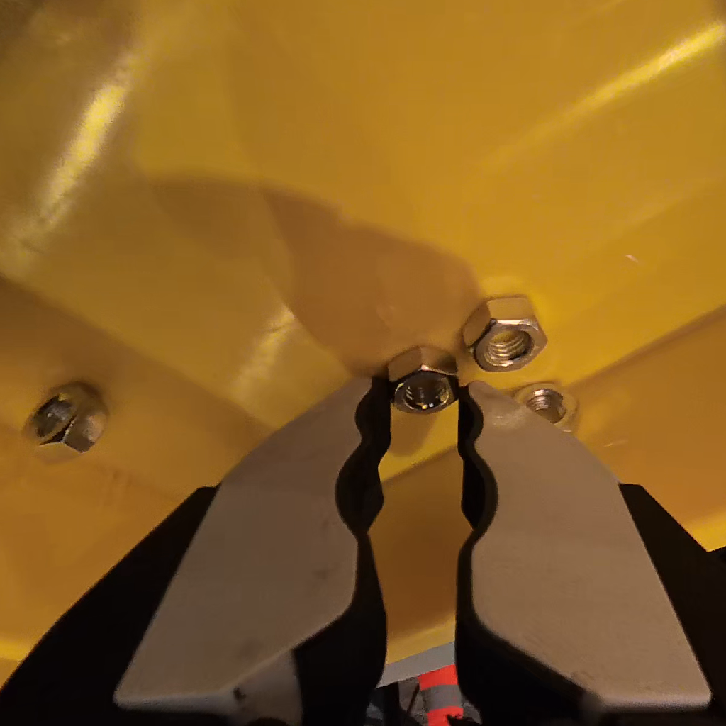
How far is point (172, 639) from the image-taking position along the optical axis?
7.0 centimetres

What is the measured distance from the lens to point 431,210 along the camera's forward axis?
11.2cm

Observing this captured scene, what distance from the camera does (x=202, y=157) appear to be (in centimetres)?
10.5

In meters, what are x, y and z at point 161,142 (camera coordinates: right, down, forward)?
(-0.032, -0.035, 0.103)

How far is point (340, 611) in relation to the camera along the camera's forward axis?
0.231 feet

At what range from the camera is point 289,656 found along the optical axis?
6.5 cm

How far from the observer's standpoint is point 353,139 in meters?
0.103

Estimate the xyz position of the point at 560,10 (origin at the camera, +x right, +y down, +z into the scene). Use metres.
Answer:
(0.031, -0.053, 0.090)

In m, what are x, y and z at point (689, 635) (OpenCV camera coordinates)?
(0.040, 0.033, 0.063)

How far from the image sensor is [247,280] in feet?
0.403

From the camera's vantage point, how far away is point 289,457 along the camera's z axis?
4.01 inches

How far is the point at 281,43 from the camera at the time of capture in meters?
0.093
